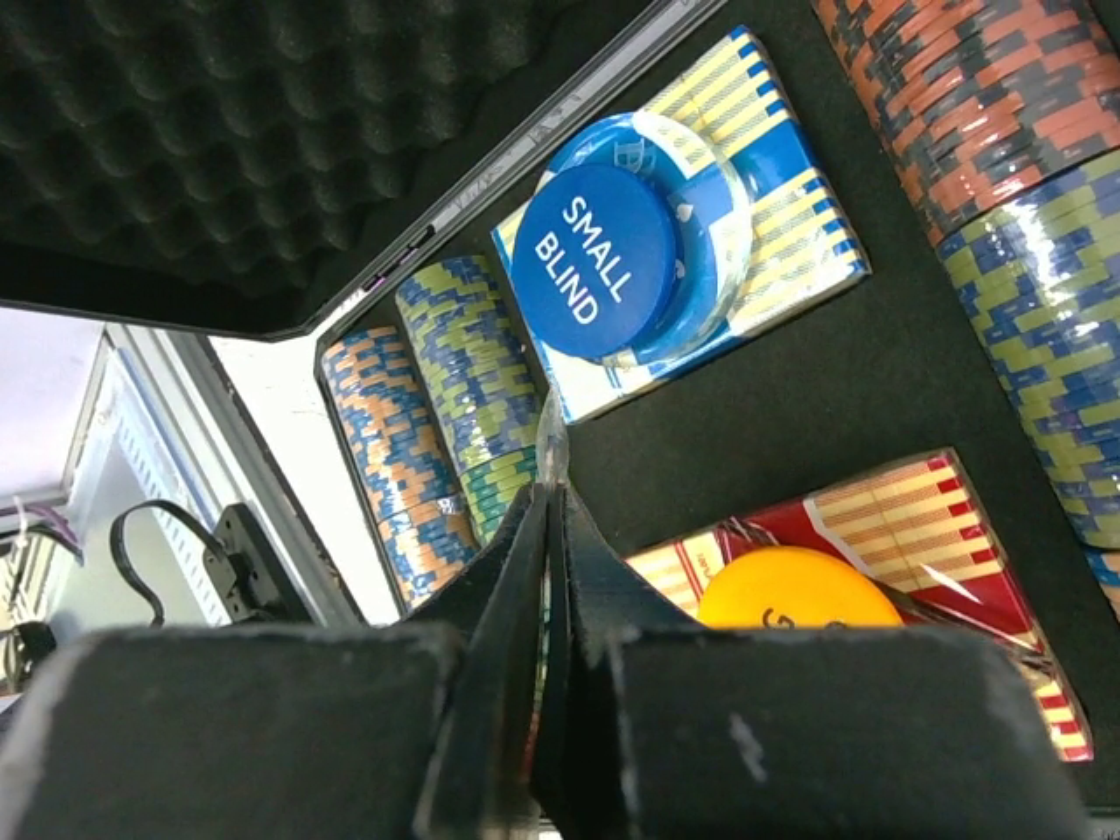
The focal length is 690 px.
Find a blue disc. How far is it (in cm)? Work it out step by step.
Position in the image: (592, 279)
Opposite edges: (582, 355), (607, 166)
Size in pixels = √((607 − 582)² + (355 − 166)²) = 191 px
True size ≈ 4.7 cm
Depth = focal length × true size / size in pixels = 690 × 4.7 / 191 = 17.0 cm
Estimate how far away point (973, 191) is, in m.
0.127
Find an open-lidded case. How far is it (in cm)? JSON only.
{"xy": [231, 167], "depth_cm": 21.1}
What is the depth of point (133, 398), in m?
0.524
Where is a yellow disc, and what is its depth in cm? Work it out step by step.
Position in the image: (776, 587)
Opposite edges: (709, 587), (875, 587)
Size in pixels = 875 − 709 = 166 px
True size ≈ 3.6 cm
Depth = focal length × true size / size in pixels = 690 × 3.6 / 166 = 15.0 cm
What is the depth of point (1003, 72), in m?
0.122
